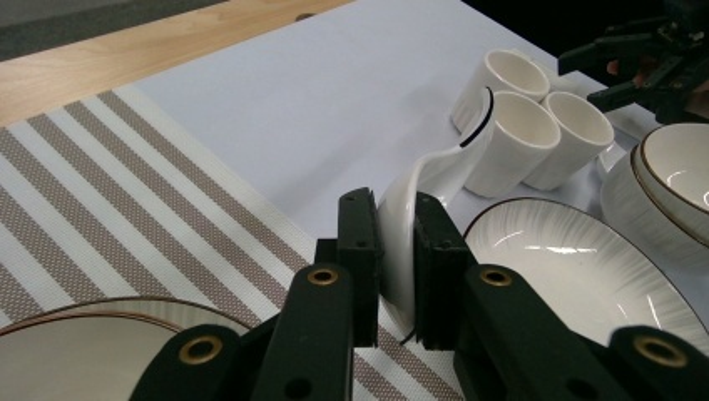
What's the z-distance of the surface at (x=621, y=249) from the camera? 262 millimeters
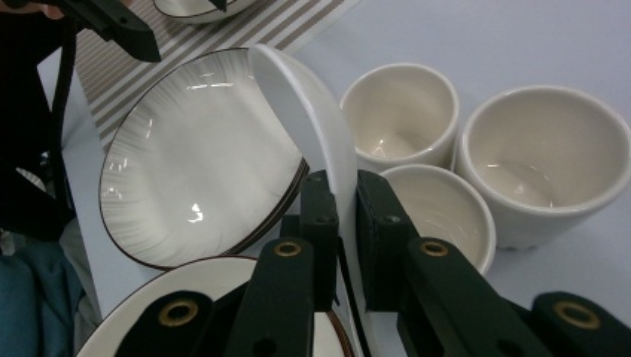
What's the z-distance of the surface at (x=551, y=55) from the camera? 223 millimeters
